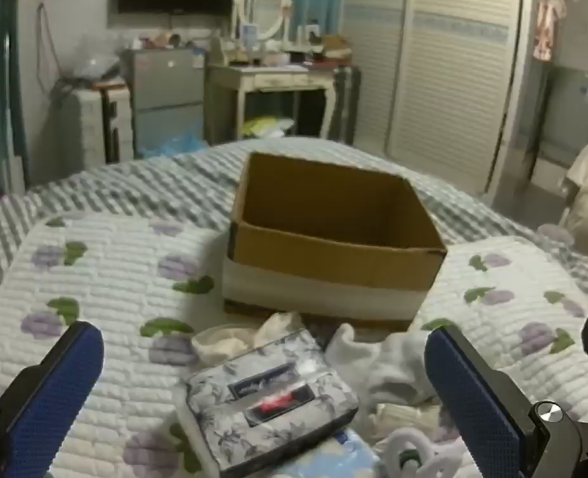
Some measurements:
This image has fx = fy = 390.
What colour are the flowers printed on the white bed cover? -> The flowers are purple.
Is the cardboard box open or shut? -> Open at the top
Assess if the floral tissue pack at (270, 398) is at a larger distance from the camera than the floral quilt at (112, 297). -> nope
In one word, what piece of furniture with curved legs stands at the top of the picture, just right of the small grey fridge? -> Table
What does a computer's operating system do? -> It manages the computer's hardware and lets other programs run.
